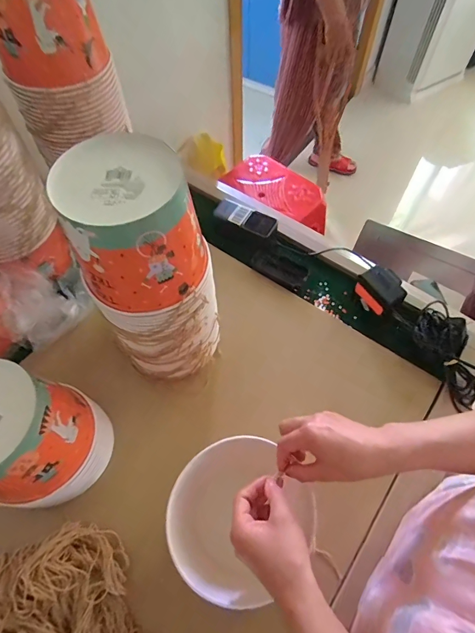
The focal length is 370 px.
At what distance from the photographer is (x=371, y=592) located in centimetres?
39.2

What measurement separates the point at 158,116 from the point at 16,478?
1.422 m

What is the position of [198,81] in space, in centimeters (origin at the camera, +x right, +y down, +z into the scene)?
(-14.2, -85.0, 132.7)

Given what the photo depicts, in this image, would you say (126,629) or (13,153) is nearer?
(126,629)

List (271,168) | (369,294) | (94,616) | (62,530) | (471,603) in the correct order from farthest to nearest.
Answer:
1. (271,168)
2. (369,294)
3. (62,530)
4. (94,616)
5. (471,603)

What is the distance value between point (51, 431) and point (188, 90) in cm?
135.5

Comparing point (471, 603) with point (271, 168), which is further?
point (271, 168)

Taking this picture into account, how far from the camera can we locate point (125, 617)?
451 millimetres

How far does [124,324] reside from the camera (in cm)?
46.8

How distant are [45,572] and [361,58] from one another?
2.662 meters

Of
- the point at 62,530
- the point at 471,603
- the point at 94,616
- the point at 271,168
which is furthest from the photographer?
the point at 271,168

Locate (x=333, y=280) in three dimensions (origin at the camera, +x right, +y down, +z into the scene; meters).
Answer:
(0.186, -0.070, 0.708)

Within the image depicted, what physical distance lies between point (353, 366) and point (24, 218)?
56.7 centimetres

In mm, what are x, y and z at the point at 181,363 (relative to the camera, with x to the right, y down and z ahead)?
(-85, 73, 563)

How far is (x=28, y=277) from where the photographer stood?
2.070 feet

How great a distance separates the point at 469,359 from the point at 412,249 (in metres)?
0.596

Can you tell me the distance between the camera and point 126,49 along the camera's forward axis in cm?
122.5

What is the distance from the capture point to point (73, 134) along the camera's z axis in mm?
594

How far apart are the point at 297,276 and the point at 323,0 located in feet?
3.395

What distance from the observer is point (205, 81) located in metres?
1.324

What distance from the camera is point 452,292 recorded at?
104.8 centimetres

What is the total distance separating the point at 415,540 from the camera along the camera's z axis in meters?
0.383

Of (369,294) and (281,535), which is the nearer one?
(281,535)
